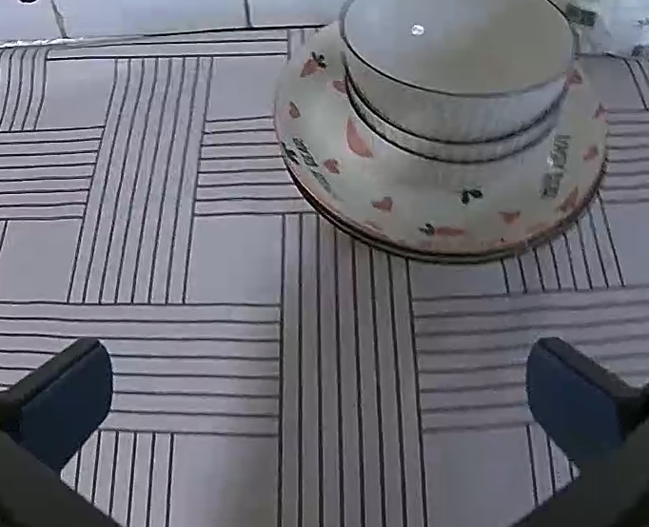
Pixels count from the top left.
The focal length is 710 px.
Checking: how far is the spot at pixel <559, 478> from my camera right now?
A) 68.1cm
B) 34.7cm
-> B
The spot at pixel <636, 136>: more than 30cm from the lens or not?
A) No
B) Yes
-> B
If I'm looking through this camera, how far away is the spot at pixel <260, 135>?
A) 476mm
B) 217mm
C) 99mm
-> A
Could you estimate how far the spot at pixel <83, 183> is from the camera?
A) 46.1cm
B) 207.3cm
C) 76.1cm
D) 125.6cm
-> A
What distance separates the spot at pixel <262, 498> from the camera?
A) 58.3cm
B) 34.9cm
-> B
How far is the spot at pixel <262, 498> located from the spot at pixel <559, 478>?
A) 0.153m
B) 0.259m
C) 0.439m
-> A
